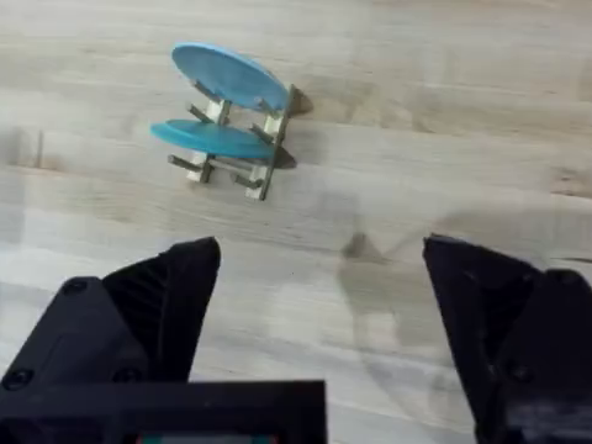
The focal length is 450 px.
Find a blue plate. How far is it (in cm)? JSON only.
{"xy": [232, 75], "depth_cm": 40.7}
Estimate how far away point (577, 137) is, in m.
0.424
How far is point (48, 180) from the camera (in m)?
0.528
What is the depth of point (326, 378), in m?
0.454
